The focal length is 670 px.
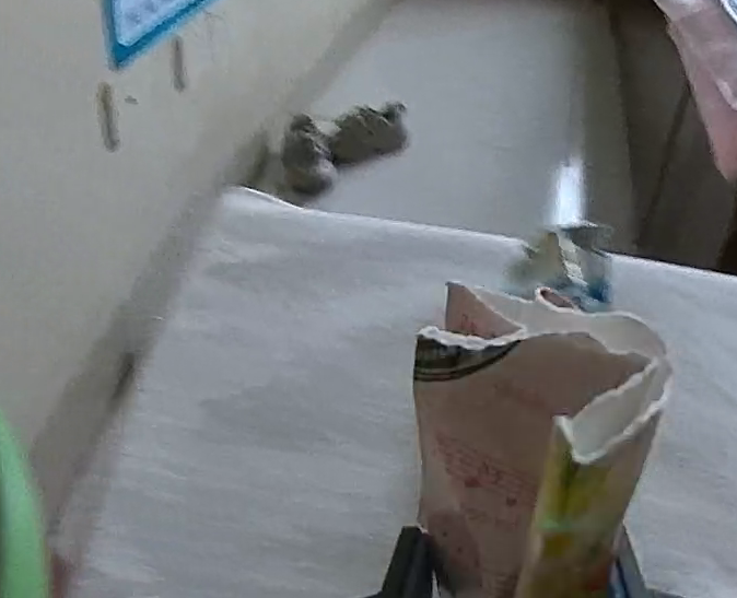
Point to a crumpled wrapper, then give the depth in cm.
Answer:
(563, 260), 36.1 cm

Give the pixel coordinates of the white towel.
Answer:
(291, 479)

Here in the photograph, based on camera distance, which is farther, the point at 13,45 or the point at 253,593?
the point at 13,45

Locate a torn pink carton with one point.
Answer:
[525, 532]

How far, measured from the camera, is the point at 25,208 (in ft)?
2.09

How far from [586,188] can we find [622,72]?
0.62 metres

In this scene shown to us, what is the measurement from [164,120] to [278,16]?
0.42 m

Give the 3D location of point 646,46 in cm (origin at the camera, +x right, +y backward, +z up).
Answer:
(62.1, -141.0, 61.5)

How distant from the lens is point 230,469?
301 millimetres

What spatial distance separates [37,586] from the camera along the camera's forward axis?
0.22m

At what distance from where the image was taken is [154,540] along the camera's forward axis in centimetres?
27.2

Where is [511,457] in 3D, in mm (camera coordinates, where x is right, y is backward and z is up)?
(19, -88, -21)

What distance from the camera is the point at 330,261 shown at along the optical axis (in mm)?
404

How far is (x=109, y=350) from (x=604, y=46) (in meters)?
1.73

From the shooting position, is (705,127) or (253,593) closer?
(253,593)

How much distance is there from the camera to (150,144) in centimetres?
87.2

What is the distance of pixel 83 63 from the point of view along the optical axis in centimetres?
67.1

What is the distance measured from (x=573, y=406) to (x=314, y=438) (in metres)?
0.24

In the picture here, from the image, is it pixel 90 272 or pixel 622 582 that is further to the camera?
pixel 90 272

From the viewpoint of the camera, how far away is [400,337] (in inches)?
14.28
